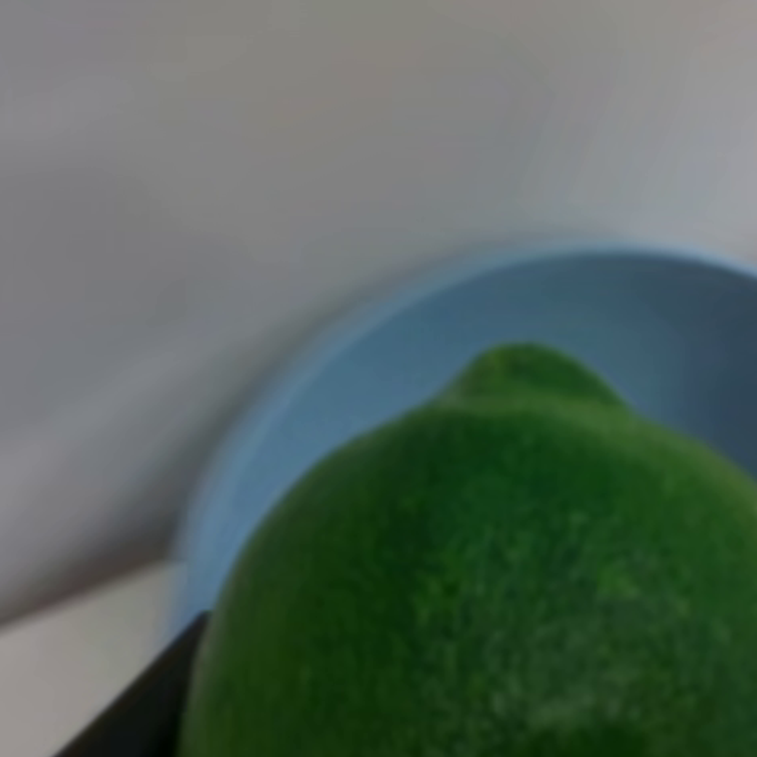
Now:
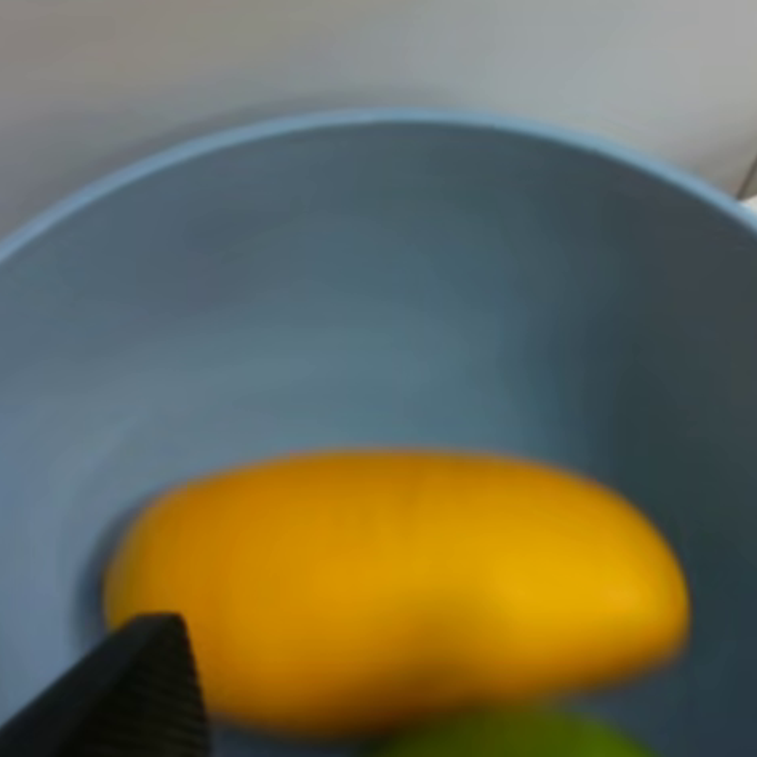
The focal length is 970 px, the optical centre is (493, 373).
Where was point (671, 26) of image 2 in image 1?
out of view
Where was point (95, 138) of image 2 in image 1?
[386, 277]
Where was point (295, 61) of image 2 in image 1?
[520, 220]
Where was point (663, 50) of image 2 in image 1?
out of view
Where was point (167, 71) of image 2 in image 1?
[440, 232]
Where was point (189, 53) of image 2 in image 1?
[456, 220]
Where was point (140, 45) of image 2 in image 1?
[427, 218]
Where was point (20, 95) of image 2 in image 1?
[351, 253]
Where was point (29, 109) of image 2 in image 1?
[353, 261]
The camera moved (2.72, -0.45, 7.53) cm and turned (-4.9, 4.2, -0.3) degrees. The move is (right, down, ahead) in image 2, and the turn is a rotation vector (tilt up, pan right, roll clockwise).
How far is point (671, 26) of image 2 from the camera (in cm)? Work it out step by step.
Same point in image 1: out of view, so can't triangulate
Estimated depth ≈ 24.2 cm
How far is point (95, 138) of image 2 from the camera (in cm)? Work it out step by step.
Same point in image 1: (386, 277)
Lens distortion: small
Without the rotation = (386, 277) rotated by (4.9, -4.2, 0.3) degrees = (312, 190)
Parallax in x = 312 − 95 = 217 px
Pixels from centre = 312 − 493 = -181 px
Depth = (focal length × move right − pixels from centre × move ahead) ÷ parallax = (970 × 2.72 − (-181) × 7.53) ÷ 217 = (2638.4 − (-1362.93)) ÷ 217 = 4001.33 ÷ 217 = 18.4 cm
